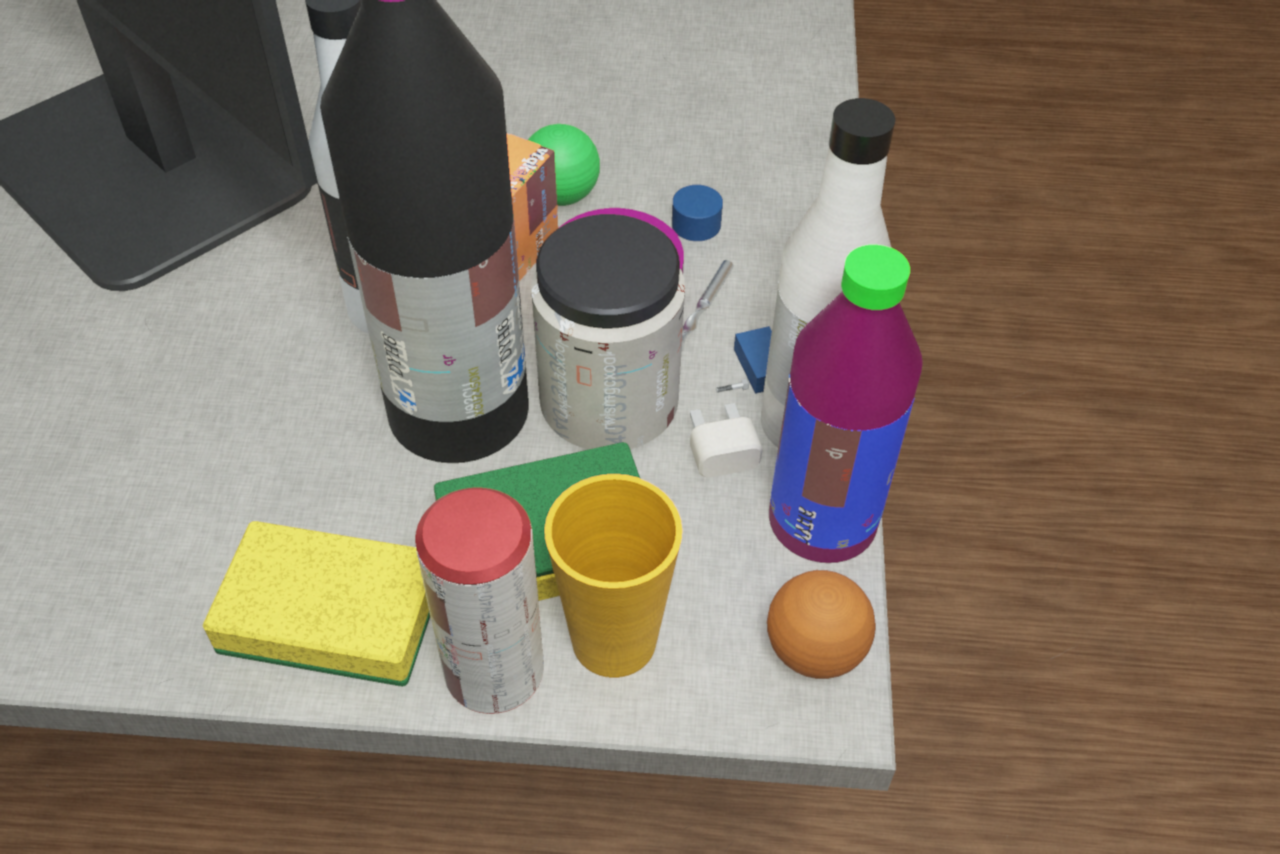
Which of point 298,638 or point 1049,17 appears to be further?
point 1049,17

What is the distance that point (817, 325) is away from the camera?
63.2 cm

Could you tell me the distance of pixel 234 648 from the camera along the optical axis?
0.68 metres

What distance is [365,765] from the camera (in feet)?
4.35

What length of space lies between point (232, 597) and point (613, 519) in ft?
0.68

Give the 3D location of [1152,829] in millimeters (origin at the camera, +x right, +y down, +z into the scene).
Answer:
(513, 403, 1294)

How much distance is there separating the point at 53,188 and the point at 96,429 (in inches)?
8.89

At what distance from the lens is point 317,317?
851mm

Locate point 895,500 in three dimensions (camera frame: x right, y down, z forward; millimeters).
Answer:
(306, 88, 1546)

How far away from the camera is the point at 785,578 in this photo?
72.9cm

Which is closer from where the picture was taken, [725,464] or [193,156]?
[725,464]

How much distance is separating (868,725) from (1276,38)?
1931mm

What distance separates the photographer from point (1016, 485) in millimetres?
1562

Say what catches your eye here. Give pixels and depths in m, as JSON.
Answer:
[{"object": "can", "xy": [482, 597], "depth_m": 0.581}, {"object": "cylinder", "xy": [697, 212], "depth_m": 0.887}]

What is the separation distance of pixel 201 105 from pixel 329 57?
0.33m

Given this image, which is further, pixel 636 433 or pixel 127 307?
pixel 127 307

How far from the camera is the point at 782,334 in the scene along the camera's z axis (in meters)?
0.72

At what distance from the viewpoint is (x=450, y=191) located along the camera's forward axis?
618 mm
